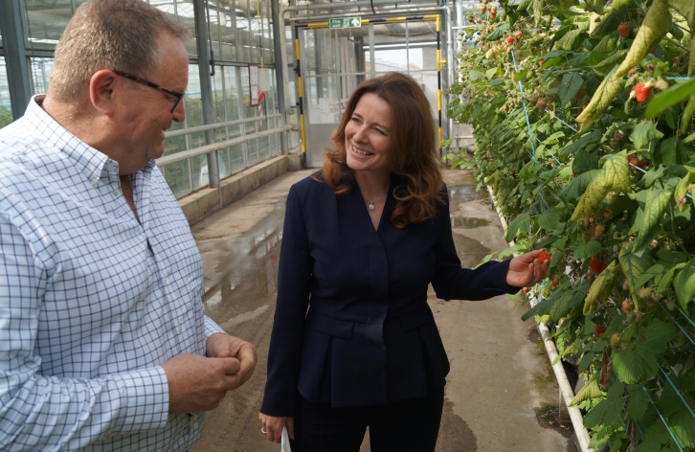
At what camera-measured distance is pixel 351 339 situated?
77.5 inches

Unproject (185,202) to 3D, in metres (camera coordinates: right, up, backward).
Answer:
(-2.05, 0.30, -8.66)

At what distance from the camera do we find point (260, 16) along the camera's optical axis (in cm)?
1269

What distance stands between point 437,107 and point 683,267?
1234cm

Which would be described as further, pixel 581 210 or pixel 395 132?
pixel 395 132

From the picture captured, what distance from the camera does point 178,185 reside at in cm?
888

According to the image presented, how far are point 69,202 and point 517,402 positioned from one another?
9.81ft

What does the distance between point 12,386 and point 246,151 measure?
1075cm

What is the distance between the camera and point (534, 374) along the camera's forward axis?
4079 mm

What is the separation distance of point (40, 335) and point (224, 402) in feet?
9.10

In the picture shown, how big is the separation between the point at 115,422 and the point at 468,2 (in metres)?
12.5

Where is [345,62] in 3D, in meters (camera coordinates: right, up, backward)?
(-0.05, 3.53, -14.86)

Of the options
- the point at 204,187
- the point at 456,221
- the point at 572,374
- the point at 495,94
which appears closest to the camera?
the point at 572,374

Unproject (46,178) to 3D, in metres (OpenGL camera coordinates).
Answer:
(-0.60, 0.09, -1.37)

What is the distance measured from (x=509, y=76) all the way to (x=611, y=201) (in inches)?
81.2

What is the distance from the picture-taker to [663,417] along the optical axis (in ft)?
5.22

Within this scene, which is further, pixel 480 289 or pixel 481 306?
pixel 481 306

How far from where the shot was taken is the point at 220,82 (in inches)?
415

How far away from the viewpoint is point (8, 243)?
1224 millimetres

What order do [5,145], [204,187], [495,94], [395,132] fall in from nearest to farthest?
1. [5,145]
2. [395,132]
3. [495,94]
4. [204,187]

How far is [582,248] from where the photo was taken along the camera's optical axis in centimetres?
180

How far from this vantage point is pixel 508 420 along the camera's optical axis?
11.7 ft

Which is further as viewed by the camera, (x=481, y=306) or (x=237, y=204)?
(x=237, y=204)
